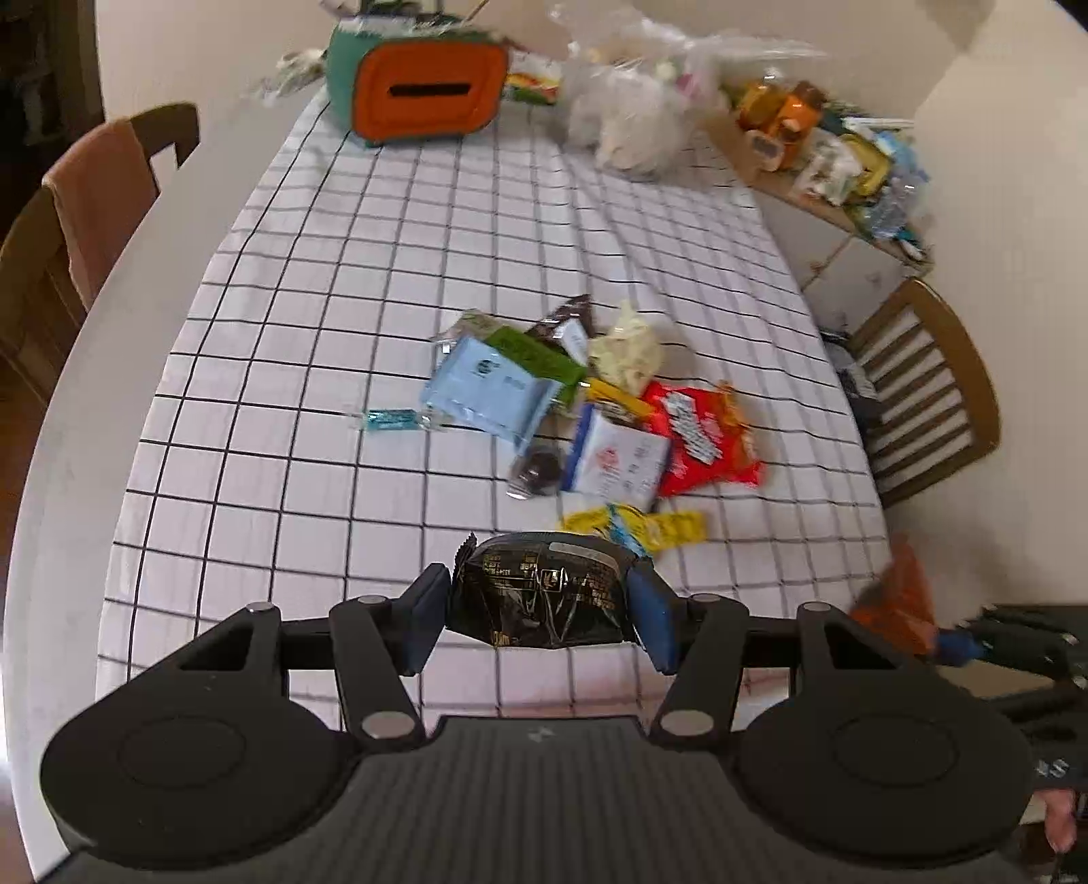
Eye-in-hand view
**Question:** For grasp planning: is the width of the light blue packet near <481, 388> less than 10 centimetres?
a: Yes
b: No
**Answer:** a

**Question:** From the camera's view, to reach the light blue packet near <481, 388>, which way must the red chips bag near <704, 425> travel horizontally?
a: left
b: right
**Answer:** a

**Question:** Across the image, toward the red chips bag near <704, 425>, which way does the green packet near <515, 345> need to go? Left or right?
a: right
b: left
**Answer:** a

